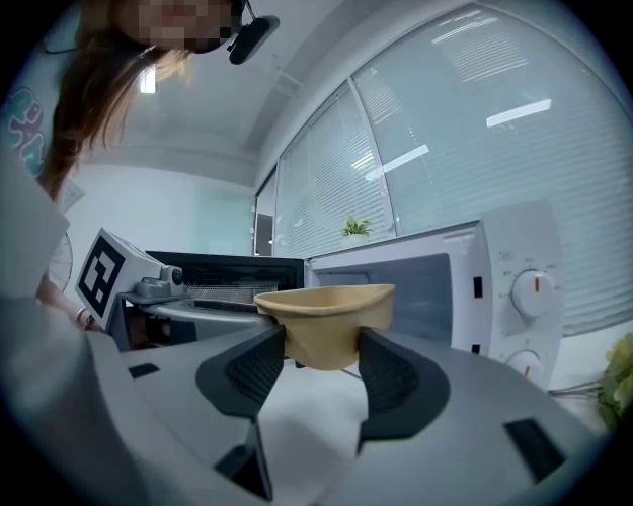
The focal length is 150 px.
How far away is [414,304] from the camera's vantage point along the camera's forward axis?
0.38 metres

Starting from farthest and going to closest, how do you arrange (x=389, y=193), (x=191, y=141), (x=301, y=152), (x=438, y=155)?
(x=191, y=141), (x=301, y=152), (x=389, y=193), (x=438, y=155)

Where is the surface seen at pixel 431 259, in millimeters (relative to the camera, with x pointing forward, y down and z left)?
(180, 9, -158)

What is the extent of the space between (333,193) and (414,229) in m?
0.48

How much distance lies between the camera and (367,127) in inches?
23.84

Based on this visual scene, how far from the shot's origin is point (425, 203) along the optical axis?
0.41 meters

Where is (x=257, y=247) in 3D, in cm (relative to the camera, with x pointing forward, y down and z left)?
(214.2, -8.0, 85.4)

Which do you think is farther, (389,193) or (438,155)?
(389,193)

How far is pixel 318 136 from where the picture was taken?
37.82 inches

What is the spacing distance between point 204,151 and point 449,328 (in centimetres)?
321.6

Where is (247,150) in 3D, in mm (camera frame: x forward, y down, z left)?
(2286, -1828, 1230)

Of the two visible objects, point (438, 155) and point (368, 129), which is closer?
point (438, 155)

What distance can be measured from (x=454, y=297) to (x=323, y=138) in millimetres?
1152

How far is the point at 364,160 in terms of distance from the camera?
623 millimetres

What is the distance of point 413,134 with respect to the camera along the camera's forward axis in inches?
16.67

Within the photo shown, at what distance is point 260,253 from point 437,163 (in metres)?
2.16

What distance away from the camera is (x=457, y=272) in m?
0.14

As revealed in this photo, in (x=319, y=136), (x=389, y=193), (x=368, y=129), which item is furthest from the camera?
(x=319, y=136)

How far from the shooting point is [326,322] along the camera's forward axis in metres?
0.09

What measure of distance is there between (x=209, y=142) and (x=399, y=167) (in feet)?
9.74

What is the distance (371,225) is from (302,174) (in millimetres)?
777

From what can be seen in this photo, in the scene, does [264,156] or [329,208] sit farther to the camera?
[264,156]

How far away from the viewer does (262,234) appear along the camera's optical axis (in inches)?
87.49
